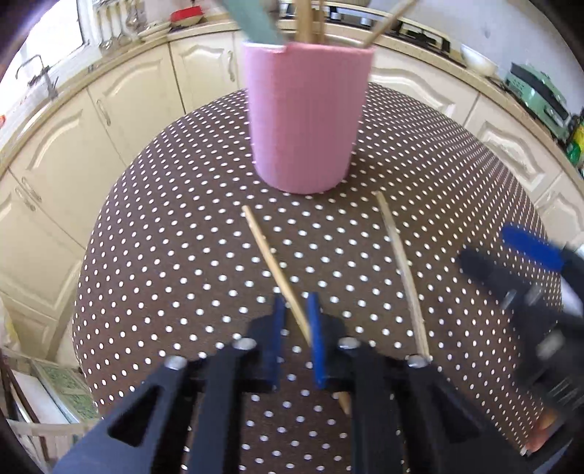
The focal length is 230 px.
How far from the camera would you say the surface at (249,98) is?
Answer:
11cm.
How far from the camera would you say the surface at (361,143) is?
Answer:
19cm.
How far from the camera would you say the surface at (392,199) is?
Answer:
16cm.
How far from the camera would you say the surface at (212,374) is?
Answer:
6cm.
How far from the camera would you say the surface at (385,202) is?
Answer:
15cm.
How far from the camera would you say the surface at (304,88) is?
Answer:
9cm.
What's the z-distance of the surface at (358,295) from the camera?
Answer:
12cm.
In the actual world, the surface at (385,202) is how far from the surface at (304,88)?
Answer:
10cm.
